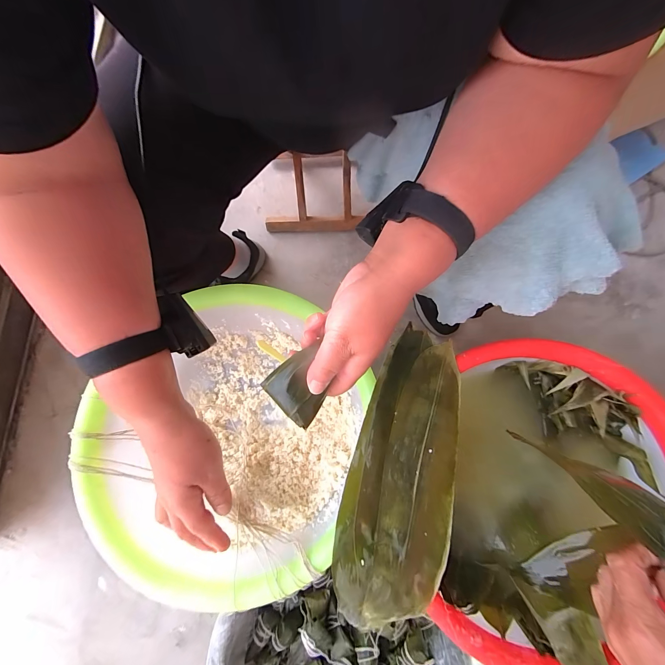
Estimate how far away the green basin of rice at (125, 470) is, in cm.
39.6
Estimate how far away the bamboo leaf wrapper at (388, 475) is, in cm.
35.1
